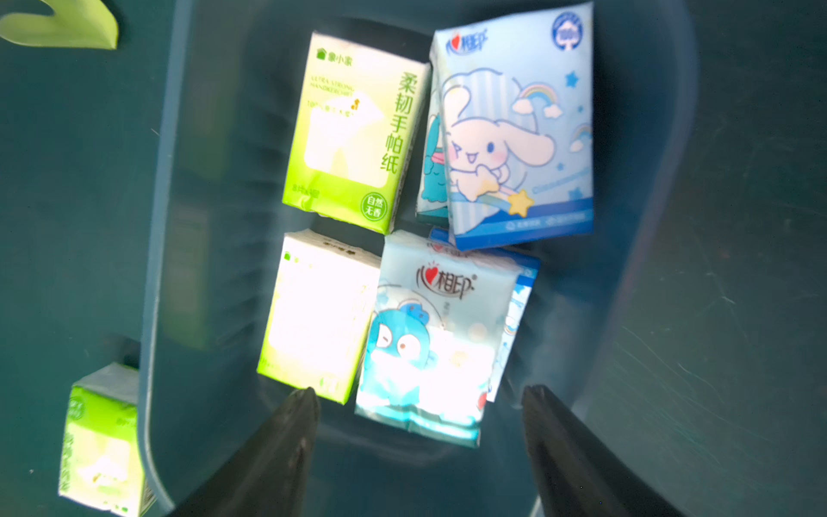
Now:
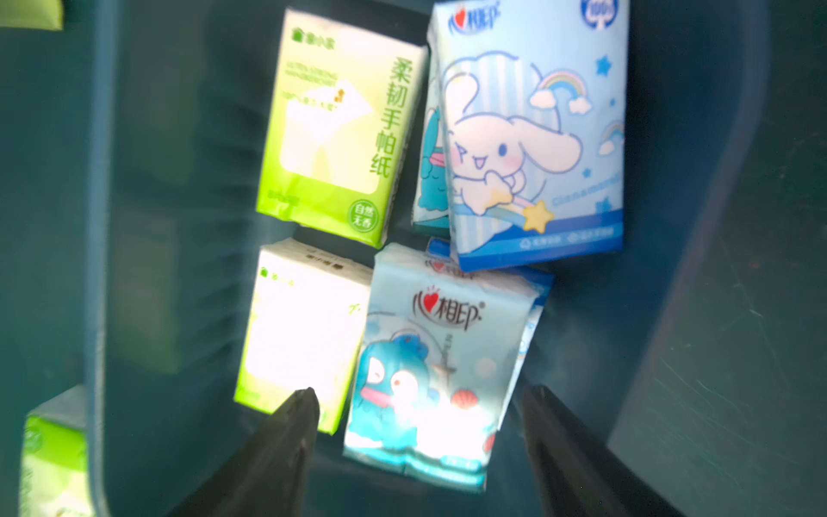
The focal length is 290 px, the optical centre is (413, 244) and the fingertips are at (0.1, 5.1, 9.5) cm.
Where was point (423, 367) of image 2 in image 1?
[425, 332]
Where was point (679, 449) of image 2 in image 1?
[662, 428]
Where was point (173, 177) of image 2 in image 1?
[213, 172]
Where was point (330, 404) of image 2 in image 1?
[342, 374]
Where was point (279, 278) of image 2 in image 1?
[300, 261]
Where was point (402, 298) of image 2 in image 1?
[407, 272]
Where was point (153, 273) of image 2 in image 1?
[191, 257]
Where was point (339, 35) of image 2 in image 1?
[356, 54]
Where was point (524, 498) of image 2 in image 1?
[516, 466]
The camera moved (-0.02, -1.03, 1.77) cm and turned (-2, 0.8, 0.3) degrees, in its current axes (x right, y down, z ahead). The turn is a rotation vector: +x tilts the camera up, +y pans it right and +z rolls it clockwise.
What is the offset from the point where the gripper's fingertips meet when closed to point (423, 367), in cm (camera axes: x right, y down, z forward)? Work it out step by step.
Match in image 1: (425, 332)
Lens distortion: small
Without the rotation = (425, 332) rotated by (2, -0.8, -0.3) degrees = (421, 321)
Shift in y = 321 − 367 = -46 px
Pixels from centre = 321 − 244 = 77 px
Depth = (focal length × move down − pixels from centre × move ahead) / shift = (290 × (-1.03) − 77 × 1.77) / (-46) = (-298.7 − 136.29) / (-46) = -434.99 / (-46) = 9.5 cm
Right of the camera ≈ 0.3 cm
Down from the camera ≈ 3.8 cm
Offset = (right, down, depth) − fingertips = (0.3, 3.8, 9.5) − (0.1, 5.1, 9.5) = (0.2, -1.3, 0.0) cm
Between the fingers? maybe
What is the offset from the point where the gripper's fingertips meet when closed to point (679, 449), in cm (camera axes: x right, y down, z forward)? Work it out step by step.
Match in image 1: (662, 428)
Lens distortion: small
Without the rotation = (662, 428) rotated by (2, -0.8, -0.3) degrees = (651, 411)
Shift in y = 411 − 449 = -38 px
Pixels from centre = 411 − 244 = 167 px
Depth = (focal length × move down − pixels from centre × move ahead) / shift = (290 × (-1.03) − 167 × 1.77) / (-38) = (-298.7 − 295.59) / (-38) = -594.29 / (-38) = 15.6 cm
Right of the camera ≈ 14.3 cm
Down from the camera ≈ 10.3 cm
Offset = (right, down, depth) − fingertips = (14.3, 10.3, 15.6) − (0.1, 5.1, 9.5) = (14.2, 5.2, 6.1) cm
Between the fingers? no
